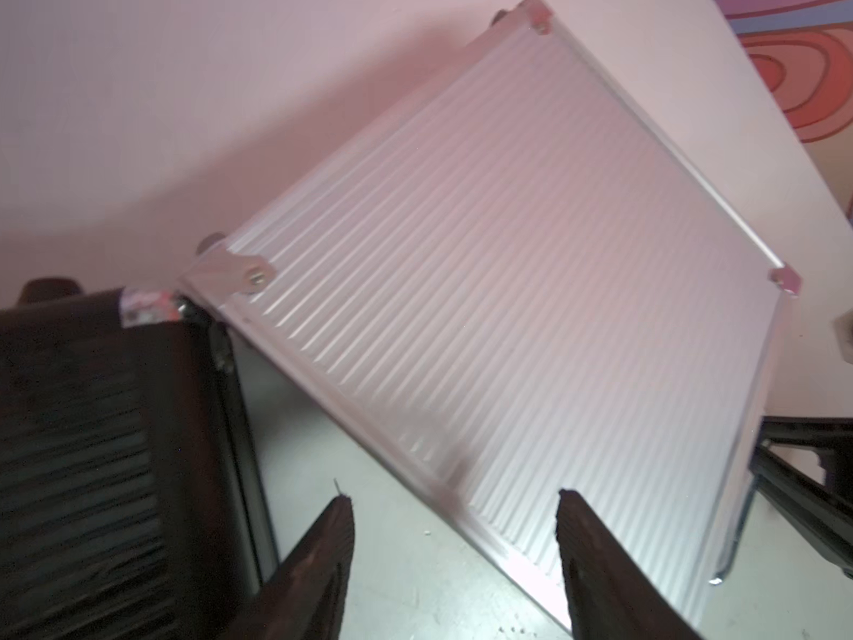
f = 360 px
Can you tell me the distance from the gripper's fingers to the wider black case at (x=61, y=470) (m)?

0.097

